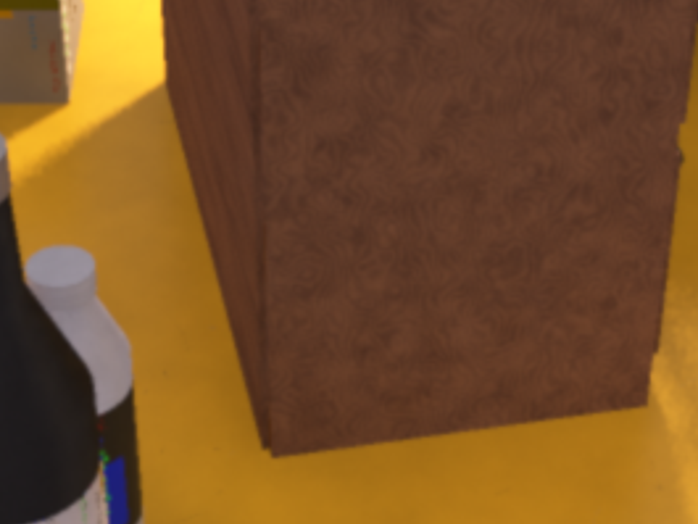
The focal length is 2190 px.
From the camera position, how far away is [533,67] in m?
0.99

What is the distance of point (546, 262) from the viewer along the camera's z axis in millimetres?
1063

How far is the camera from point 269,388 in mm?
1075

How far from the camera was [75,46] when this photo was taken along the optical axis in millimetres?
1394

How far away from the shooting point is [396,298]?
105.7cm

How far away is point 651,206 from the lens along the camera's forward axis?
1056mm

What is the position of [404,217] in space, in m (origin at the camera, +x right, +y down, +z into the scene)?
(0.026, -0.021, 1.029)

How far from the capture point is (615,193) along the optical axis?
3.432 ft

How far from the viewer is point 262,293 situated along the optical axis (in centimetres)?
104.8

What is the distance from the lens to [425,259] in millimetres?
1046
